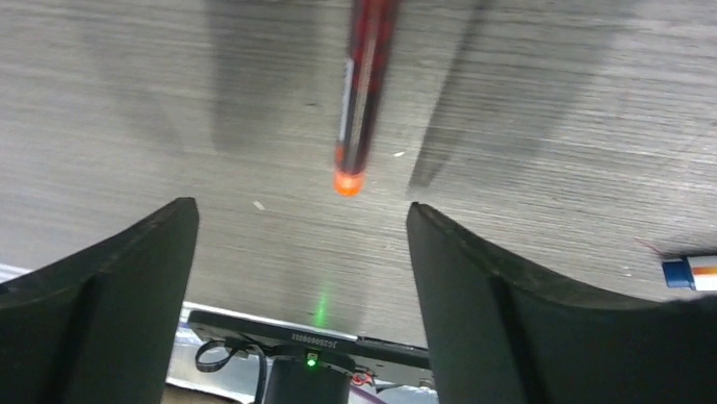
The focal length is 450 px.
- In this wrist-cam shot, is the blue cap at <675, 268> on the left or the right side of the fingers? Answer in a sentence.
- To bring the tool in line with the blue cap at <675, 268>, nudge it right.
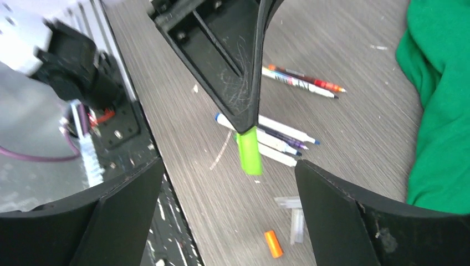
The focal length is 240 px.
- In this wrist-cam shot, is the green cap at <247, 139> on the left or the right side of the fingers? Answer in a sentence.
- To bring the tool in line with the green cap at <247, 139>, nudge it right.
